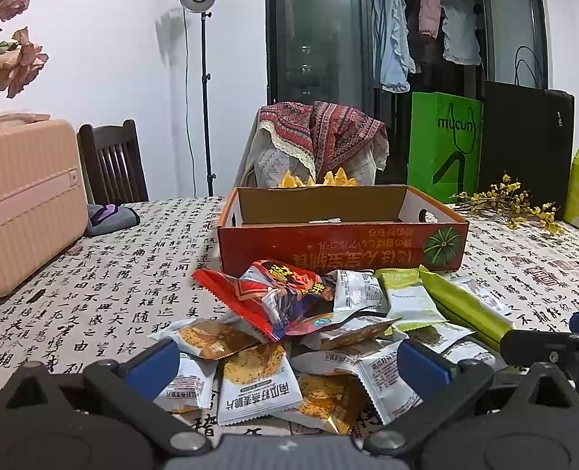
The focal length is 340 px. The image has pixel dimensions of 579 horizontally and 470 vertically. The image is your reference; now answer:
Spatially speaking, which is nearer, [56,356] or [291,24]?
[56,356]

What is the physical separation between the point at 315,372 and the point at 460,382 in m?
0.181

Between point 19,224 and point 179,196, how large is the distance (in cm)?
169.2

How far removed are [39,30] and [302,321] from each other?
926mm

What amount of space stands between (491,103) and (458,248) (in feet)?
1.707

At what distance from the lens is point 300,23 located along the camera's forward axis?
193.7cm

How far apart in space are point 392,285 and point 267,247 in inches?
6.00

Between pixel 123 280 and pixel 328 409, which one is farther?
pixel 123 280

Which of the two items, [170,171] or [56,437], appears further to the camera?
[170,171]

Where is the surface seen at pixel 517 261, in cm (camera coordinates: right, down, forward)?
(36.6, 3.7, 46.0)

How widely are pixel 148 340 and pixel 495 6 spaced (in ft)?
10.082

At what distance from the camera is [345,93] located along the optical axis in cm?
214.2

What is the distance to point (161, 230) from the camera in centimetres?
61.6

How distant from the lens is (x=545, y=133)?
2.085 ft

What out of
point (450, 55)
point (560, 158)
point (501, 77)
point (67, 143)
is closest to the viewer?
point (67, 143)

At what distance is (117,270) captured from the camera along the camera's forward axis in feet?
1.471

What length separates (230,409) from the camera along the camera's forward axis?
0.221 m

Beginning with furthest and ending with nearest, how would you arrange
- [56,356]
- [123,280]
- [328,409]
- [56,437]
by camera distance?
[123,280] → [56,356] → [328,409] → [56,437]

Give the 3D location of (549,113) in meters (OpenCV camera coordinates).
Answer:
(0.630, -0.310, 0.618)

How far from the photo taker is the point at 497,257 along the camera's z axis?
1.574ft

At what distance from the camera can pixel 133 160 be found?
119.7 centimetres

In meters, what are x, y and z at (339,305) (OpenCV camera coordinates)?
(0.051, 0.071, 0.341)

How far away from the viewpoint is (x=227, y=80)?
1823mm
